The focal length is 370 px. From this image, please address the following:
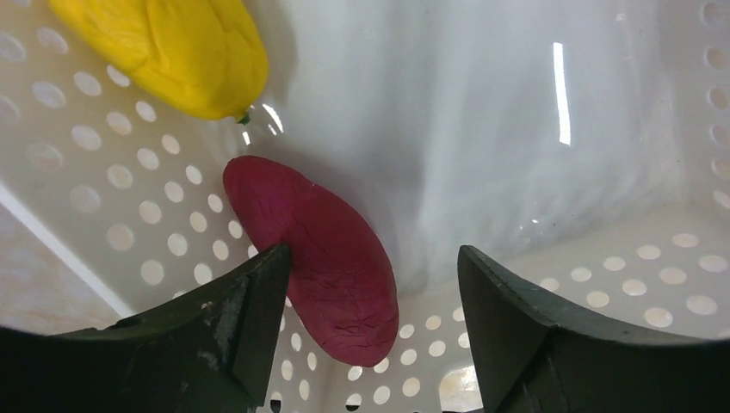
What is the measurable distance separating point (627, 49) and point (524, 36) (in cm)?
4.2

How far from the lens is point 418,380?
6.80 inches

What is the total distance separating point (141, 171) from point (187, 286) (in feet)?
0.148

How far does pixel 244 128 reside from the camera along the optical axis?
16.9cm

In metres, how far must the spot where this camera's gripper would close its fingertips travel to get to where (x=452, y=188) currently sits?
0.056

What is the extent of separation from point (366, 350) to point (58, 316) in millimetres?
206

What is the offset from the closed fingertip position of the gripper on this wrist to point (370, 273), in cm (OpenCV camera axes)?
(0.0, 0.8, 0.3)

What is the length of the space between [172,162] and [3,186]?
56mm

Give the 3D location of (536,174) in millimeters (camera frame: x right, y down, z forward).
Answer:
(77, -15, 173)

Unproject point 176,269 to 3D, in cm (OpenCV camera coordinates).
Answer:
(-7.2, 2.3, 13.6)

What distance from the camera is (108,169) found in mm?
122

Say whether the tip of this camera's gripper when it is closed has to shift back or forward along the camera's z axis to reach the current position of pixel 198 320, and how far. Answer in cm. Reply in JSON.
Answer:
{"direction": "back", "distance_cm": 7.5}

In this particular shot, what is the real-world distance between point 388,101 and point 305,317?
0.101 meters

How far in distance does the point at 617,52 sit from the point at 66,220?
0.666 feet

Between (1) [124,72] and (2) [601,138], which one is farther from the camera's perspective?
(2) [601,138]

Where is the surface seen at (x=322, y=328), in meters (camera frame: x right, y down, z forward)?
(-0.021, 0.052, 0.160)

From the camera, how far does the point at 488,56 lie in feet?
0.495

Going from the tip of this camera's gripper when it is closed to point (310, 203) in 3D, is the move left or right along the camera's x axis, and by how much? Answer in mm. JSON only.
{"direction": "left", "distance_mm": 24}

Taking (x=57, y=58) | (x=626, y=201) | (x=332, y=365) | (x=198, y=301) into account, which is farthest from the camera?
(x=332, y=365)

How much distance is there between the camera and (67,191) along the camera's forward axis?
0.358 feet

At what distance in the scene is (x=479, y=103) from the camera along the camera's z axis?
0.160 meters

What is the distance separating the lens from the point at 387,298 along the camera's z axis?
0.160m

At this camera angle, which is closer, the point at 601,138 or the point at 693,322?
the point at 693,322

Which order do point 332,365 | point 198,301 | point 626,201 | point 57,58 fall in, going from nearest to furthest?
point 198,301
point 57,58
point 626,201
point 332,365

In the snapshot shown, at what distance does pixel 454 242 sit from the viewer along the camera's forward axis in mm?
192

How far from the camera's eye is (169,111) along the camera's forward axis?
15.4 cm
